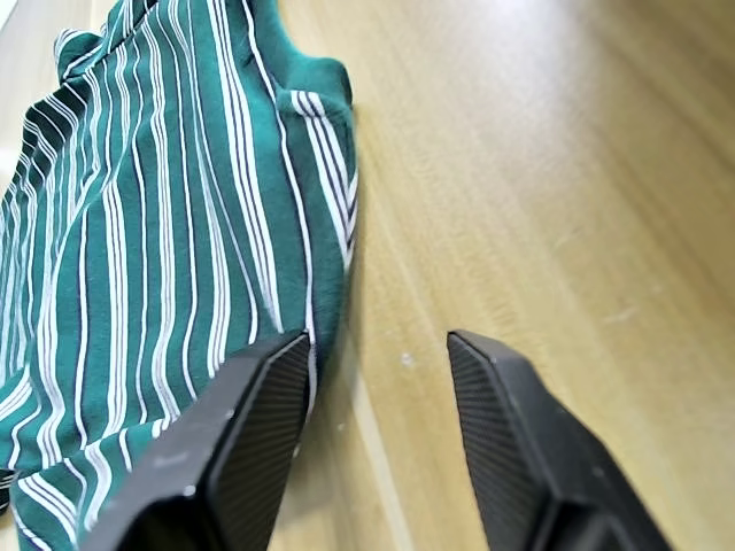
- What's the distance from my viewpoint to the spot at x=688, y=395? Measure in centimeters. Just the number.
= 9.2
- What's the distance from my viewpoint to the spot at x=43, y=491? Measure in centimeters. Just the number.
= 16.2
- What's the distance from my viewpoint to the spot at x=109, y=132? Measure in centimeters. Just the number.
= 24.9
